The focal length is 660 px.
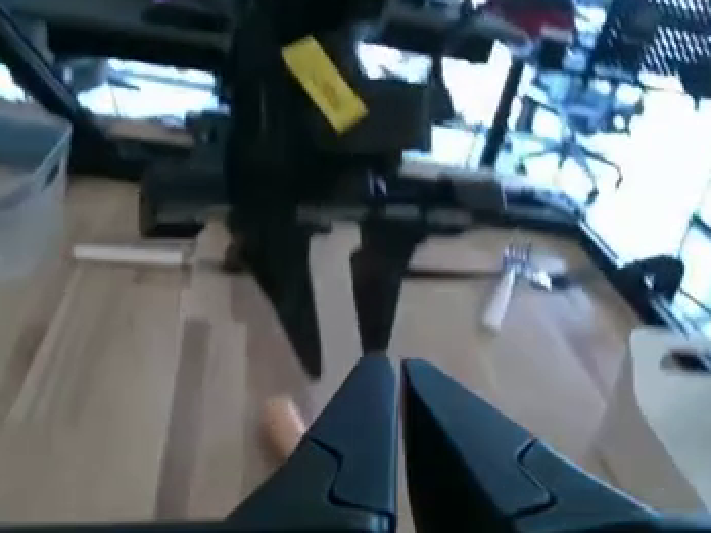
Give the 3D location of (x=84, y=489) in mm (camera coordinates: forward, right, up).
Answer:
(338, -139, -115)

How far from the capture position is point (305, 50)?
0.941 ft

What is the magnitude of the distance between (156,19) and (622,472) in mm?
890

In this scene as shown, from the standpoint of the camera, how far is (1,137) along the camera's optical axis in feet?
1.99

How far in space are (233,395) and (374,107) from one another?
22.4 cm

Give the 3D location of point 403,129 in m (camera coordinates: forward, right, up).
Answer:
(0.282, 0.020, 0.058)

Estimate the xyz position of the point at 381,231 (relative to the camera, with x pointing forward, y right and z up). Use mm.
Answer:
(322, 12, 17)

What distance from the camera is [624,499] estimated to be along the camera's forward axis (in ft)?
0.20

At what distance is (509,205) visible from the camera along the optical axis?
75.8 centimetres

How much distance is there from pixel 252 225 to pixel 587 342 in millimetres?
367

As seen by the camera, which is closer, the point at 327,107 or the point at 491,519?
the point at 491,519

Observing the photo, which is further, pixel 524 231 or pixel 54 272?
pixel 524 231

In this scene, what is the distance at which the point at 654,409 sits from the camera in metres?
0.46

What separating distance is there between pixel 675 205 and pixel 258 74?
363.7 cm

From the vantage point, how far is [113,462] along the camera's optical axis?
355 mm

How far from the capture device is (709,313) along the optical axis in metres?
2.63

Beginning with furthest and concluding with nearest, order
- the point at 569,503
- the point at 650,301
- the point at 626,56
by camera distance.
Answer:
1. the point at 626,56
2. the point at 650,301
3. the point at 569,503

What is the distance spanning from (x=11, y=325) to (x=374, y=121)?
0.986 feet

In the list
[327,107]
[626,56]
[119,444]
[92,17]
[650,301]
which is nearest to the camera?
[327,107]

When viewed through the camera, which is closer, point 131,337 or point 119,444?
point 119,444

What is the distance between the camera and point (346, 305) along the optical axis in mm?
540

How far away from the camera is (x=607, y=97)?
11.151 feet

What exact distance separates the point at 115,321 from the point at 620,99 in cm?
342.9
